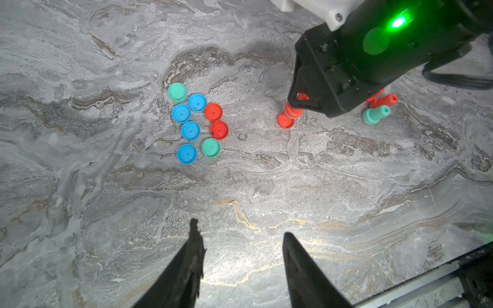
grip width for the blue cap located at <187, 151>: 2.7 cm
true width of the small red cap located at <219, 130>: 2.6 cm
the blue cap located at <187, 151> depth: 23.9 cm
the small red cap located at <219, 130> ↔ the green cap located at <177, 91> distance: 8.3 cm
